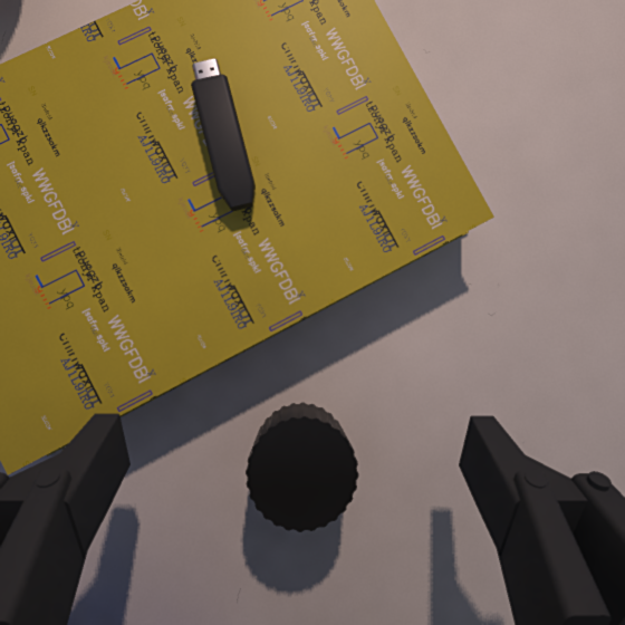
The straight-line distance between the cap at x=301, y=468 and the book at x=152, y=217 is 9.0 cm.
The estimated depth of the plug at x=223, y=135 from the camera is 12.8 cm.
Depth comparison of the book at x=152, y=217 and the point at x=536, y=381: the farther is the point at x=536, y=381.
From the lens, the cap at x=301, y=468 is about 12.4 cm away.
